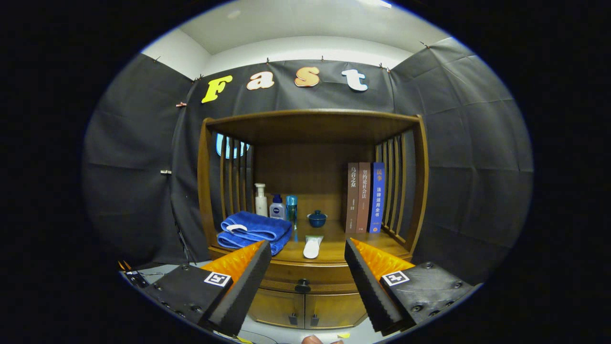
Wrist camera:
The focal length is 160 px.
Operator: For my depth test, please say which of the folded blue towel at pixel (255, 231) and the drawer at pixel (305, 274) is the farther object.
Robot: the folded blue towel
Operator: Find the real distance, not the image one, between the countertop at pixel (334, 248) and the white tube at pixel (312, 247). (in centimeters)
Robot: 6.1 cm
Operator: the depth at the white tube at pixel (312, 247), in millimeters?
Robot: 364 mm
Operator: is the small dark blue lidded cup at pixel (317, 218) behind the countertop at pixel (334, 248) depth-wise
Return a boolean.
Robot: true
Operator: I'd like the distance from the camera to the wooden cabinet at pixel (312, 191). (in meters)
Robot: 0.630 m
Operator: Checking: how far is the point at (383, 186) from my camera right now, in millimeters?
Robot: 445 mm
